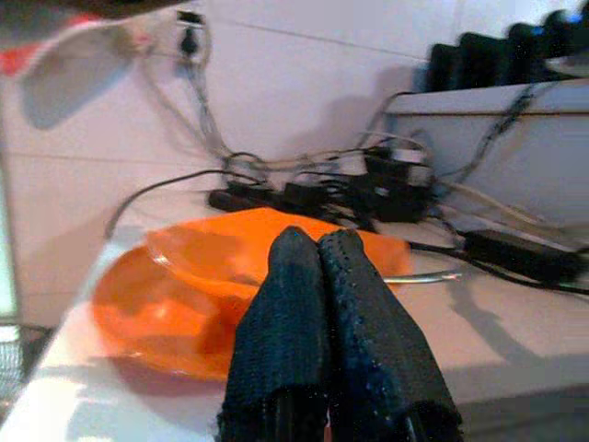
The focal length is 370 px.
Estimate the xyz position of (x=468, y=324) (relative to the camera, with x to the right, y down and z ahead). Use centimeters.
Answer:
(15.8, 9.6, 33.0)

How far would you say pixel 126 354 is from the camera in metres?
0.240

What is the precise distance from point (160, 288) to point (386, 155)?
514 mm

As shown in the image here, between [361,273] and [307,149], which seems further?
[307,149]

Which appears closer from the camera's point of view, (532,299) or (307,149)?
(532,299)

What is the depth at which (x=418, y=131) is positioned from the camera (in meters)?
0.774

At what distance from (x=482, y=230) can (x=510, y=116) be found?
167mm

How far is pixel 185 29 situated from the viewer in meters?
0.684

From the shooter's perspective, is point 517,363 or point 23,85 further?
point 23,85

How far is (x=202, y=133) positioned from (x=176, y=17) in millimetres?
218

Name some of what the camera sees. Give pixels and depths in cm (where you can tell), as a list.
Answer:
- orange plate (157,314): 27.7 cm
- orange bowl (267,239)

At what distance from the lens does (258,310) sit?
67 millimetres

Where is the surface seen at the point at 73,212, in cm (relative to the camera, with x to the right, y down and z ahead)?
(-45.3, -1.2, 75.2)

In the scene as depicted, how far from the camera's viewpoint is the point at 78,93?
0.689 meters

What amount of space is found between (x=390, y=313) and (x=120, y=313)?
25.5 cm

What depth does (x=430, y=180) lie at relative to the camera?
0.669 metres

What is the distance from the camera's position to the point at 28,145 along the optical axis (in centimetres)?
69.7

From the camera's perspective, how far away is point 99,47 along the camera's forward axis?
0.674 m
